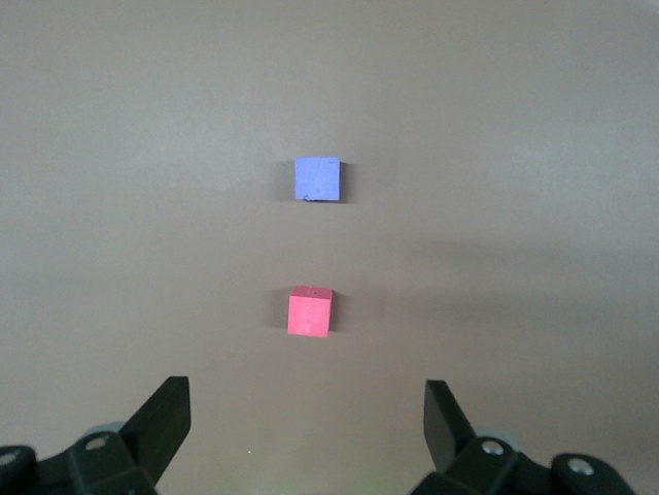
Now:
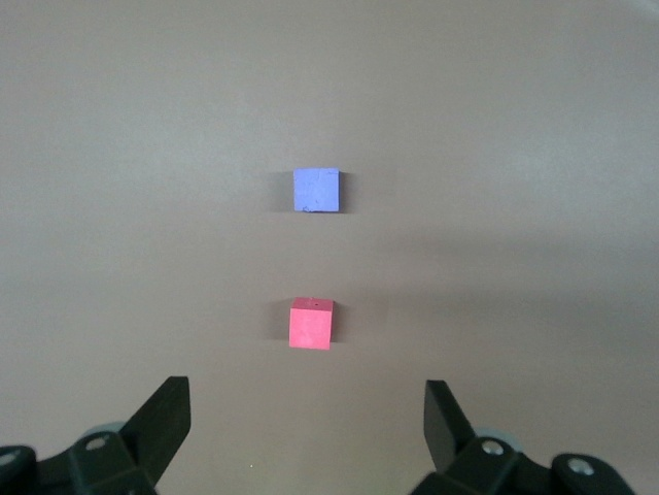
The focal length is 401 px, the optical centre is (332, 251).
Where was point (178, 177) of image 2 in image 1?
[182, 165]
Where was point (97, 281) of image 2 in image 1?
[100, 266]
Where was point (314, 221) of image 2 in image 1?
[315, 210]
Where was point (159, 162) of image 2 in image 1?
[163, 149]
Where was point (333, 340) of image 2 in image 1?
[331, 329]
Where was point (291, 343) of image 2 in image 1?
[290, 331]
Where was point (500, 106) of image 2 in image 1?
[502, 99]
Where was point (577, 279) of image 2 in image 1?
[576, 273]
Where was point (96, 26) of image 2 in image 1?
[103, 14]
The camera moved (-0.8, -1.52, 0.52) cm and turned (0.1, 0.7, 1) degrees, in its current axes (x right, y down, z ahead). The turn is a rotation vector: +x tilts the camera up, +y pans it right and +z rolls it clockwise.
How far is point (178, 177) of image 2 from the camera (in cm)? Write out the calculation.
In image 1: (182, 165)
Lens distortion: small
With the camera's turn undone = (182, 165) rotated by (-0.1, -0.7, -1) degrees = (175, 168)
Disparity in y = 168 - 177 = -9 px, too small to triangulate
Estimated depth ≈ 61.1 cm
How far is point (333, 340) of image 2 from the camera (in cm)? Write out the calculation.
In image 1: (331, 329)
Lens distortion: small
With the camera's turn undone = (331, 329) rotated by (-0.1, -0.7, -1) degrees = (327, 330)
Disparity in y = 330 - 340 = -10 px
Pixels from centre = 330 - 251 = 79 px
Depth = (focal length × move down - pixels from centre × move ahead) / disparity = (401 × (-1.52) - 79 × 0.52) / (-10) = (-609.52 - 41.08) / (-10) = -650.6 / (-10) = 65.1 cm
